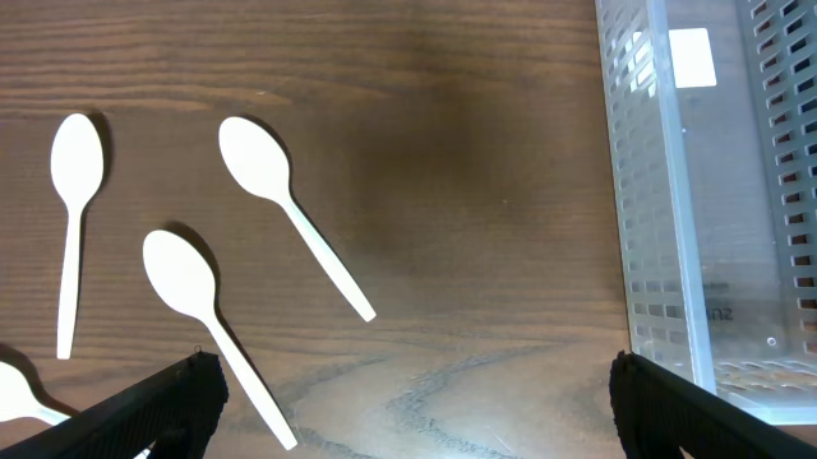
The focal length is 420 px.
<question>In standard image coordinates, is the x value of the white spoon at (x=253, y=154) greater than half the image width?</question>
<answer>no</answer>
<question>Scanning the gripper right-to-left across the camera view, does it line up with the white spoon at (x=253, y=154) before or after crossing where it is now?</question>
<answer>after</answer>
